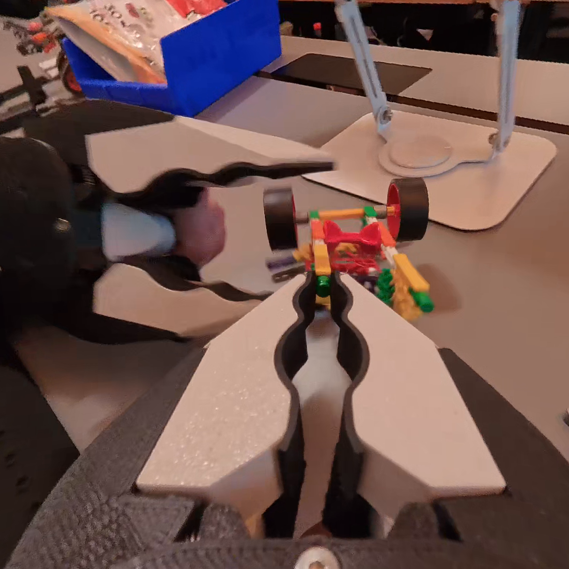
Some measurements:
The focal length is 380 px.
Q: Depth-wise, how much farther is pixel (242, 31) than pixel (325, 433)? No need to be exact.
A: 0.41m.
Q: What's the range from the camera to pixel (302, 523)? No need to be exact.
A: 0.19m.
Q: Compute the norm of the vector from pixel (242, 31) to pixel (302, 523). No need to be exact.
A: 0.68m.
Q: Can you estimate how far pixel (146, 504) is from pixel (325, 433)? No need to be exact.
A: 0.17m.
Q: Please compare pixel (146, 504) and pixel (518, 336) and say which is nearer to the camera.
A: Pixel (146, 504).
Q: How far into the scene is pixel (464, 461), counting from the camera? No need to be exact.
A: 0.06m.
Q: How far away from the viewer does pixel (254, 431) sit? No need to be exact.
A: 0.07m.
Q: dist pixel (254, 431) to pixel (518, 336)? No need to be exact.
A: 0.22m.
